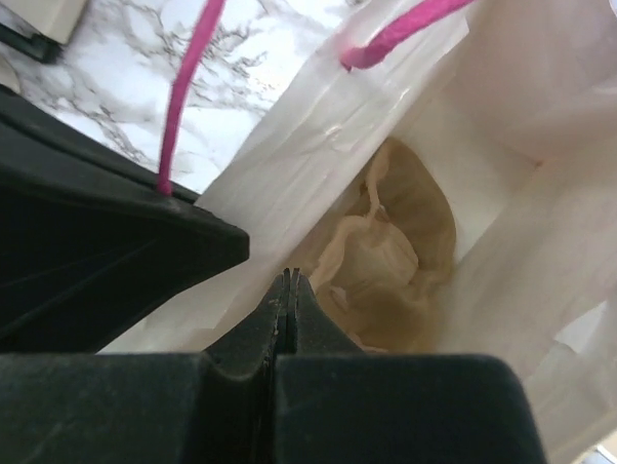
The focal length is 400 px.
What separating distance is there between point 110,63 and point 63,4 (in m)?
0.06

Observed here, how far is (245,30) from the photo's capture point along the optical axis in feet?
1.23

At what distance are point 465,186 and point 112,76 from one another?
0.36 metres

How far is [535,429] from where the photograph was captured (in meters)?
0.03

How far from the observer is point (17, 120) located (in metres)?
0.08

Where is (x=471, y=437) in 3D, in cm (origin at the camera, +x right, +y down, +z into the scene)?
(1.2, 1.5, 3.0)

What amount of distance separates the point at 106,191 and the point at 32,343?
0.05m

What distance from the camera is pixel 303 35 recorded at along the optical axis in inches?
14.29

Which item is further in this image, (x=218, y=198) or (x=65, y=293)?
(x=218, y=198)

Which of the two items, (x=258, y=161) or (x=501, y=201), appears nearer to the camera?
(x=258, y=161)

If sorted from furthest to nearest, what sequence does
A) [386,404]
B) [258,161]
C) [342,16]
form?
[342,16] > [258,161] > [386,404]

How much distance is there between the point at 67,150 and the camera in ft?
0.30

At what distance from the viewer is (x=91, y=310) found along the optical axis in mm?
111

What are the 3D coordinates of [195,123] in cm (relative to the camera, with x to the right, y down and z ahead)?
(-11.1, -10.6, 39.4)

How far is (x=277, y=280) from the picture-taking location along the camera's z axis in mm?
135

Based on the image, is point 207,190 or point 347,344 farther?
point 207,190

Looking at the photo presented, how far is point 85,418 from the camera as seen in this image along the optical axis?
0.03 meters

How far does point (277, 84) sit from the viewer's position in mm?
373

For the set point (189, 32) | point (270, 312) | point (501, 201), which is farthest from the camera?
point (189, 32)

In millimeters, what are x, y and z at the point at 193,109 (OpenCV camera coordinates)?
(-113, -120, 393)

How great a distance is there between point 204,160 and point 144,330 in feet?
0.90

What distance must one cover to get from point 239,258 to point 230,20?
0.32 m

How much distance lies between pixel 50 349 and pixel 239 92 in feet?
1.05
